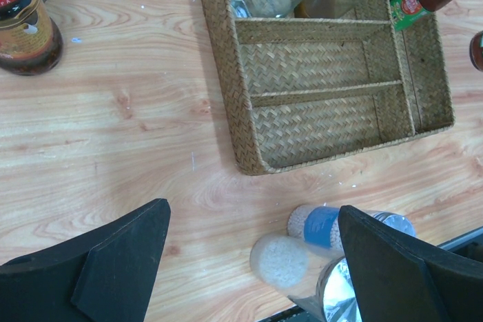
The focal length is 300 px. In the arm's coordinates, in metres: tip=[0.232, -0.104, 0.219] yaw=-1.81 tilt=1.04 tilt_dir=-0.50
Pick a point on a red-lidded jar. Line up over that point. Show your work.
Red-lidded jar: pixel (11, 27)
Where the gripper would land: (179, 202)
Gap right in the image ~ -0.139 m
Gap up in the image ~ 0.118 m
Image right, in the arm's axes = (cos(yaw), sin(yaw)) = (cos(-1.81), sin(-1.81)) = (-0.237, -0.972)
Image up, in the arm's axes = (-sin(yaw), cos(yaw)) = (0.972, -0.237)
Move = gap right * image right + gap up * image up = -0.139 * (-0.237, -0.972) + 0.118 * (0.972, -0.237) = (0.148, 0.107) m
Target = tip + move = (0.232, -0.104) + (0.148, 0.107) = (0.380, 0.003) m
Distance to move = sqrt(0.148**2 + 0.107**2) = 0.183 m
Lined up to begin with (within 0.02 m)? 0.183 >= 0.02, so no
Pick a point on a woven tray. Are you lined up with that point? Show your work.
Woven tray: pixel (346, 75)
Where the gripper would land: (179, 202)
Gap right in the image ~ 0.240 m
Gap up in the image ~ 0.195 m
Image right, in the arm's axes = (cos(yaw), sin(yaw)) = (cos(-1.81), sin(-1.81)) = (-0.237, -0.972)
Image up, in the arm's axes = (-sin(yaw), cos(yaw)) = (0.972, -0.237)
Move = gap right * image right + gap up * image up = 0.240 * (-0.237, -0.972) + 0.195 * (0.972, -0.237) = (0.133, -0.279) m
Target = tip + move = (0.232, -0.104) + (0.133, -0.279) = (0.365, -0.383) m
Distance to move = sqrt(0.133**2 + (-0.279)**2) = 0.309 m
Lined up (within 0.02 m)? 0.309 >= 0.02, so no
